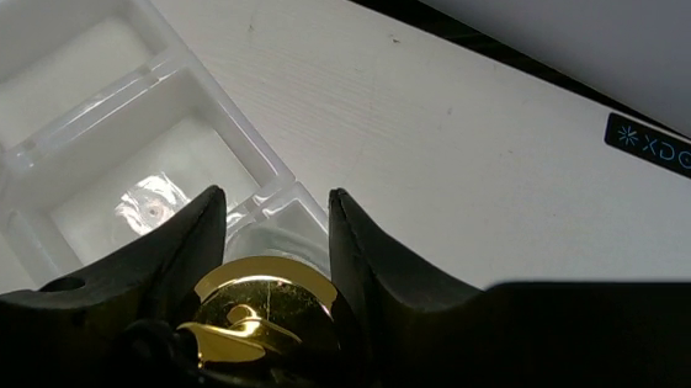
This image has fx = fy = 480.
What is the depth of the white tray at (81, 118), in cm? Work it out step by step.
Real size ≈ 18.1 cm
Edges: (11, 244), (212, 79)
Size in pixels = √((212 - 11)² + (244 - 79)²) = 260 px
Depth = focal length × real size / size in pixels = 480 × 18.1 / 260 = 33.4 cm
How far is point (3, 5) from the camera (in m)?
0.347
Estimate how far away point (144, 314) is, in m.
0.073
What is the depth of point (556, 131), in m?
0.433
